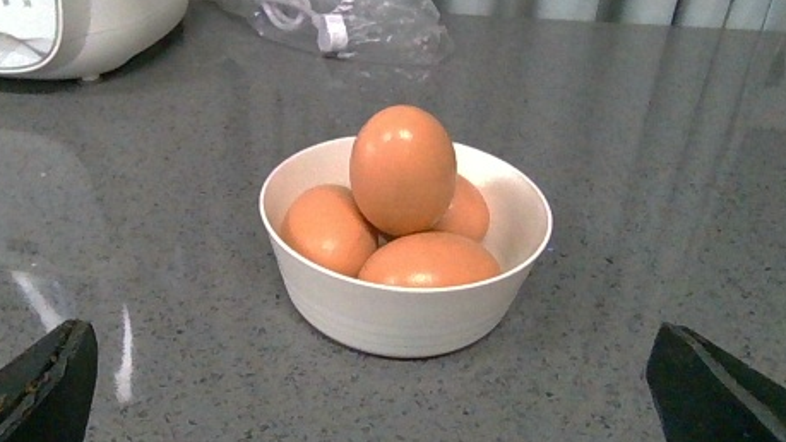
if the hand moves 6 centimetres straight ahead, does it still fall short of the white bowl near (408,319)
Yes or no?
yes
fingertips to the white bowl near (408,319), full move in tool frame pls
1.1 inches to the right, 3.6 inches down and 4.3 inches forward
